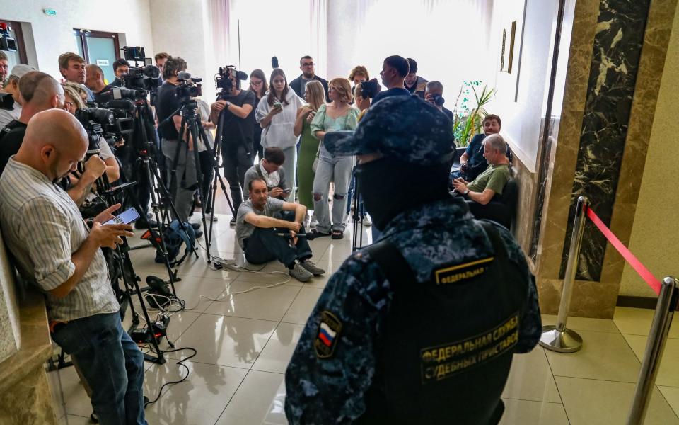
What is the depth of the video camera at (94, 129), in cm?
237.9
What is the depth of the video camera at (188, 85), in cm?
373.4
